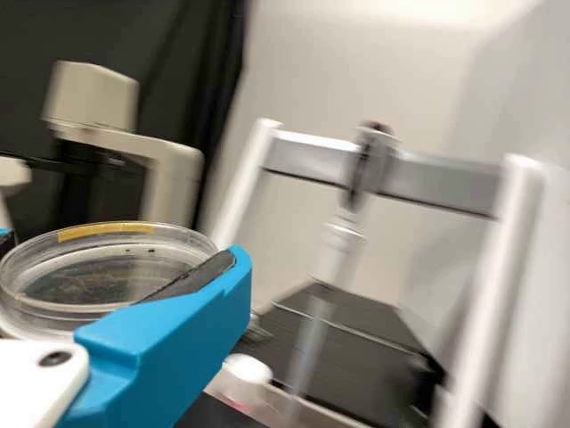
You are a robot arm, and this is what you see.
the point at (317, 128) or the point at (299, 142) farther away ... the point at (317, 128)
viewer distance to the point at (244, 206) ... 16 in
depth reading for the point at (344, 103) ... 43 in
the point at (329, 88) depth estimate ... 43 in
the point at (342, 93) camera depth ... 43 in
